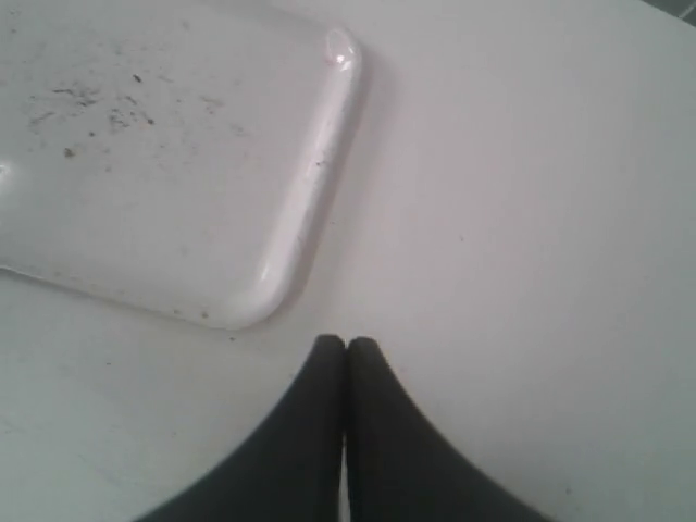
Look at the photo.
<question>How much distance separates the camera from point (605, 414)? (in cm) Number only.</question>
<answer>28.3</answer>
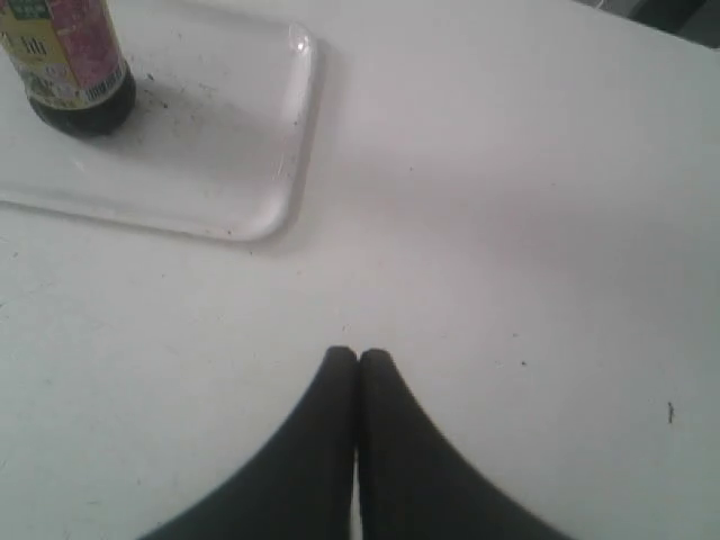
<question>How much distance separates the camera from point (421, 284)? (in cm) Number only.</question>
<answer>38.0</answer>
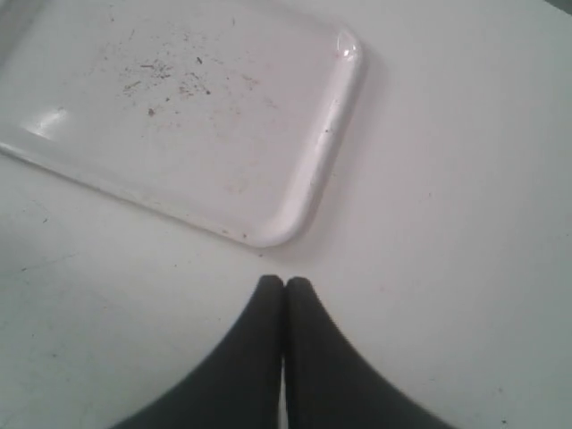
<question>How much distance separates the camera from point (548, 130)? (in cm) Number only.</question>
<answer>36.2</answer>
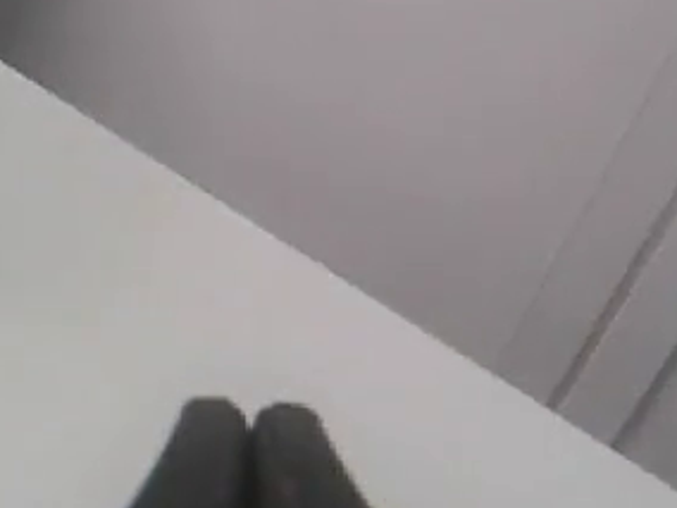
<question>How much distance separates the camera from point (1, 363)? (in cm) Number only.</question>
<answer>50.5</answer>
